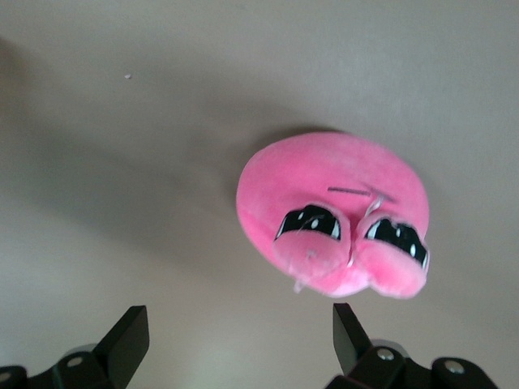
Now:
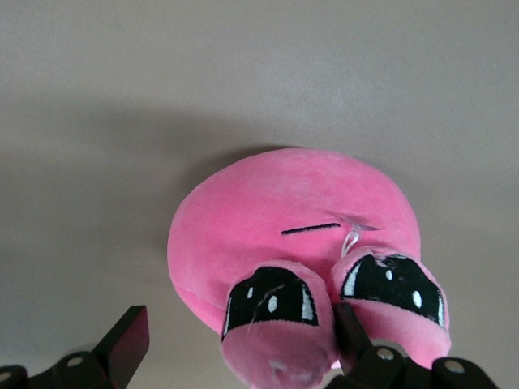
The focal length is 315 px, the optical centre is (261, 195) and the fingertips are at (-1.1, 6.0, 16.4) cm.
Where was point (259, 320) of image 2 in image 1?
[305, 229]
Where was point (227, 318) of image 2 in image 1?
[281, 227]
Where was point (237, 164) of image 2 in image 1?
[307, 135]
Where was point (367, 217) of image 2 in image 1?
[391, 195]
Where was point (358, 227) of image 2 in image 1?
[382, 199]
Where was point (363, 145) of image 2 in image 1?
[406, 147]
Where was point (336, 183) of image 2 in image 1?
[375, 167]
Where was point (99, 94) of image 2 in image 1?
[213, 56]
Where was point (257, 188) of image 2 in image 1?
[318, 155]
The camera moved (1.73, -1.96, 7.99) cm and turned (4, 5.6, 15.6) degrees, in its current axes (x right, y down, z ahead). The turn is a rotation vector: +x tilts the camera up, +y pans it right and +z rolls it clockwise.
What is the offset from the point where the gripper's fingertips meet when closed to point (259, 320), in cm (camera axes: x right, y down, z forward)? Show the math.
Same point in image 1: (305, 229)
Lens distortion: small
Corrected for the turn = (305, 229) rotated by (-4, -5.6, -15.6) degrees = (285, 242)
Disparity in y = 242 - 320 = -78 px
Pixels from centre = 242 - 195 = 47 px
Depth = (focal length * move down - pixels from centre * move ahead) / disparity = (315 * (-1.96) - 47 * 7.99) / (-78) = (-617.4 - 375.53) / (-78) = -992.93 / (-78) = 12.7 cm
Right of the camera = (x - centre x) * depth / focal length = (259 - 261) * 12.7 / 315 = -0.1 cm
Down from the camera = (y - centre y) * depth / focal length = (320 - 195) * 12.7 / 315 = 5.0 cm
From the fingertips = (right, down, depth) - fingertips = (-0.1, 5.0, 12.7) - (-1.1, 6.0, 16.4) = (1.0, -1.0, -3.7) cm
Between the fingers? maybe
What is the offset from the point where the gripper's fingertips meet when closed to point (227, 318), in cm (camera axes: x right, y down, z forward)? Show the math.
Same point in image 1: (281, 227)
Lens distortion: small
Corrected for the turn = (281, 227) rotated by (-4, -5.6, -15.6) degrees = (262, 247)
Disparity in y = 247 - 318 = -71 px
Pixels from centre = 247 - 195 = 52 px
Depth = (focal length * move down - pixels from centre * move ahead) / disparity = (315 * (-1.96) - 52 * 7.99) / (-71) = (-617.4 - 415.48) / (-71) = -1032.88 / (-71) = 14.5 cm
Right of the camera = (x - centre x) * depth / focal length = (227 - 261) * 14.5 / 315 = -1.6 cm
Down from the camera = (y - centre y) * depth / focal length = (318 - 195) * 14.5 / 315 = 5.7 cm
From the fingertips = (right, down, depth) - fingertips = (-1.6, 5.7, 14.5) - (-1.1, 6.0, 16.4) = (-0.5, -0.3, -1.9) cm
Between the fingers? yes
